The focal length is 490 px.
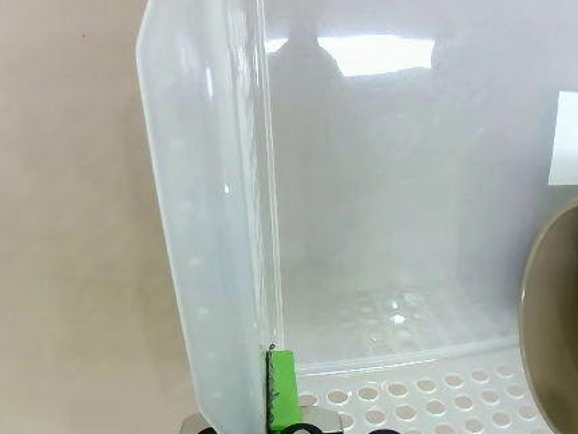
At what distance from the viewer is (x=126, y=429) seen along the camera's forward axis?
216mm

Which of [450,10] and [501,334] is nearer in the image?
[450,10]

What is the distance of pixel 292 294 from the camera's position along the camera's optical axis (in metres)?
0.19

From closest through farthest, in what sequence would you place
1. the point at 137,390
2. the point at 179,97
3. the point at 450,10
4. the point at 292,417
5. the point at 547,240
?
the point at 179,97, the point at 292,417, the point at 450,10, the point at 547,240, the point at 137,390

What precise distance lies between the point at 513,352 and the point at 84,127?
0.656 ft

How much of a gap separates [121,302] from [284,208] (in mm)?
76

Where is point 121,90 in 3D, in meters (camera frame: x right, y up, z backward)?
(-0.055, 0.042, -0.150)

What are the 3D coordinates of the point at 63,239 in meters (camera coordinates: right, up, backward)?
(-0.086, -0.008, -0.171)

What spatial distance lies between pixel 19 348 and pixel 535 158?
0.767 feet

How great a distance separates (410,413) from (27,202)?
17.2cm

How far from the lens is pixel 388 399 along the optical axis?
0.19 metres

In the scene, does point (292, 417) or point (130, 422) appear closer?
point (292, 417)

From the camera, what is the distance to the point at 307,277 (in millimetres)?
185

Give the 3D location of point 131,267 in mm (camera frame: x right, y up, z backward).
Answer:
(-60, -19, -177)

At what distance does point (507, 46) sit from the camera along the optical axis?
149 millimetres

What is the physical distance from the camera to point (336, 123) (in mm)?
160

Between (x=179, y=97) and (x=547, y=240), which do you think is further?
(x=547, y=240)

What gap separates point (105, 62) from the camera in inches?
5.72

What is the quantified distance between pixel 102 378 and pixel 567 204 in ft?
0.69

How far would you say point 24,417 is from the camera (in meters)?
0.21

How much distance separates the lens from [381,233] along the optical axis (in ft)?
0.59

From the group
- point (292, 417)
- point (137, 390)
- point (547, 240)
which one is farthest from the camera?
point (137, 390)
